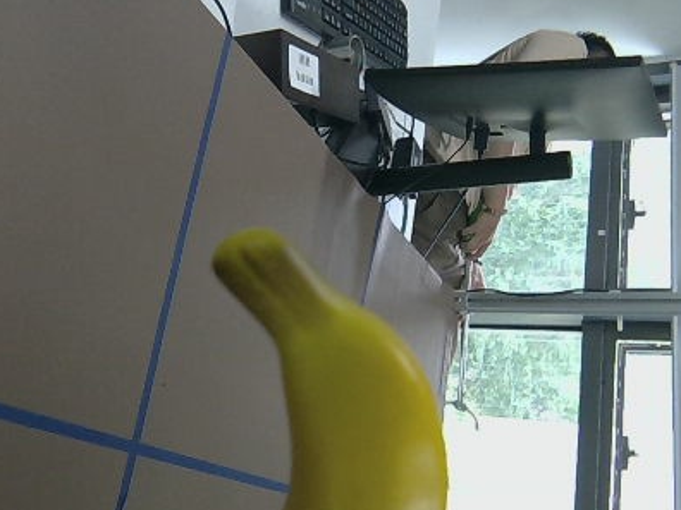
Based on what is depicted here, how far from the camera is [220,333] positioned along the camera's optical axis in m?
0.75

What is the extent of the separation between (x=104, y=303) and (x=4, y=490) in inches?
6.15

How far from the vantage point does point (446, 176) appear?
3.947 ft

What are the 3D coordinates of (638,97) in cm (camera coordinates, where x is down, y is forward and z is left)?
(-19.5, 101.5, -36.7)

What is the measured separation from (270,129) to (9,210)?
1.207 ft

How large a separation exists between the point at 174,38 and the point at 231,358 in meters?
0.30

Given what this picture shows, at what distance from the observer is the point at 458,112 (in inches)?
43.76

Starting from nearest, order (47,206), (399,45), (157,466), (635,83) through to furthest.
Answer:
1. (47,206)
2. (157,466)
3. (635,83)
4. (399,45)

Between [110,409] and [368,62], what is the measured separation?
83.9 cm

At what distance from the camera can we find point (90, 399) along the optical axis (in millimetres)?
590

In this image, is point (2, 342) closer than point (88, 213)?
Yes

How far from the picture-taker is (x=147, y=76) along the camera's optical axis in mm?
658

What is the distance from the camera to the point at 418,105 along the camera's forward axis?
1087 millimetres

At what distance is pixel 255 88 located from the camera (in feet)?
2.68

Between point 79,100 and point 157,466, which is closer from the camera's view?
point 79,100

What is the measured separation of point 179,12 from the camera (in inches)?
27.53

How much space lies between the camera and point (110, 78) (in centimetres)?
61.7

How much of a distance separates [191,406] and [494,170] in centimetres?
64.3

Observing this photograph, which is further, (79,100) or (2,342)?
(79,100)

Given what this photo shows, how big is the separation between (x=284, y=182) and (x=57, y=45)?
34.4 centimetres

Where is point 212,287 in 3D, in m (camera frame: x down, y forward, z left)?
(0.031, 0.741, 0.120)

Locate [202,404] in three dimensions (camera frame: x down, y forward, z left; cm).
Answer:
(13.8, 72.3, 12.7)

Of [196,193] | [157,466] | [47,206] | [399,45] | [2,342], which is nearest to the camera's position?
[2,342]
